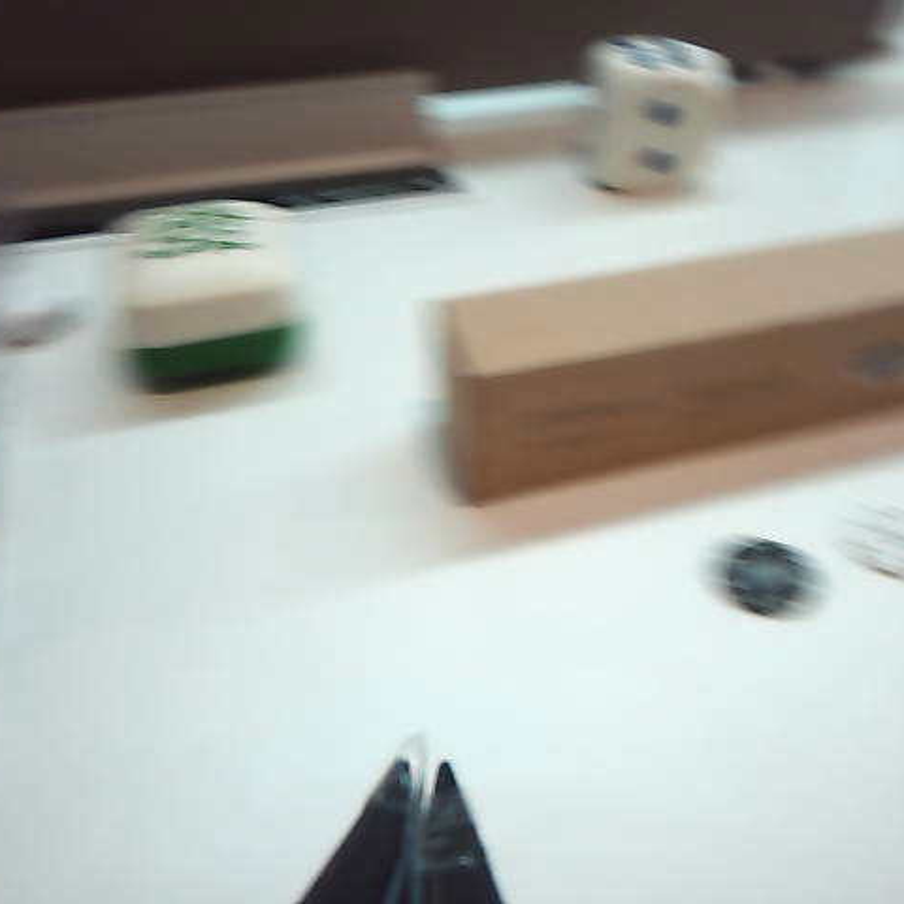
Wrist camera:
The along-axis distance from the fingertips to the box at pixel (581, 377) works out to 0.246 m.
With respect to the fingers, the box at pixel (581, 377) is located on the right.
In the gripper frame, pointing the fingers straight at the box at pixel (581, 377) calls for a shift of 0.038 m right and 0.058 m down.
